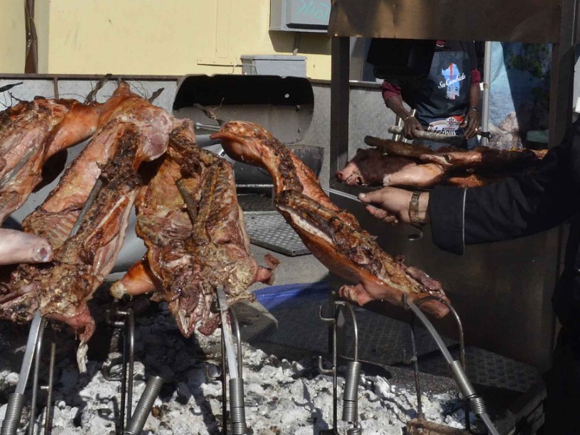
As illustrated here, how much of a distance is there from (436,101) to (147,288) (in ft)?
16.4

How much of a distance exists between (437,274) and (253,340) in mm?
1081

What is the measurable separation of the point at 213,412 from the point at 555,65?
1.84 meters

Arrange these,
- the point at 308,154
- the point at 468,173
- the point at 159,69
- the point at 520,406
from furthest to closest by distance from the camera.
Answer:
the point at 159,69 → the point at 308,154 → the point at 468,173 → the point at 520,406

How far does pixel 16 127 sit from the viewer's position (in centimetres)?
332

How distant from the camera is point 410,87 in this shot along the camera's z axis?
7509mm

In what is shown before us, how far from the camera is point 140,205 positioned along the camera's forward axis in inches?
134

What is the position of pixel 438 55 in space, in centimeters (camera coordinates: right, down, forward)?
(125, -136, 748)

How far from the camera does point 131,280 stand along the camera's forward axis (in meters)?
3.04

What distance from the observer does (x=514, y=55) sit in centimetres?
896

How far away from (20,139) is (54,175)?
436 mm

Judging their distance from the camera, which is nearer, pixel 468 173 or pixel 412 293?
pixel 412 293

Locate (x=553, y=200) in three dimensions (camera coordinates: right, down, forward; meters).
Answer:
(0.94, -0.06, 3.16)

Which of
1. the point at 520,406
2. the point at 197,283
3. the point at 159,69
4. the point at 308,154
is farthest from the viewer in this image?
the point at 159,69

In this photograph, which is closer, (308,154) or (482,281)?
(482,281)

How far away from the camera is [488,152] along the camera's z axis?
4123 millimetres

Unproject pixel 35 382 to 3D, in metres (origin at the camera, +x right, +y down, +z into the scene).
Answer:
(-0.75, 0.49, 2.75)

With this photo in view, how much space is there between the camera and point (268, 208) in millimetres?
7172

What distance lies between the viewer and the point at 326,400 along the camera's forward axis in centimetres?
361

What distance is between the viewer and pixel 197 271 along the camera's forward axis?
282 centimetres

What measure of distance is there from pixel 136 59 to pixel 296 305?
363cm

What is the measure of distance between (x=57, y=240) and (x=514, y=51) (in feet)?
22.6

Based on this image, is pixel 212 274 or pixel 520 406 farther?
pixel 520 406
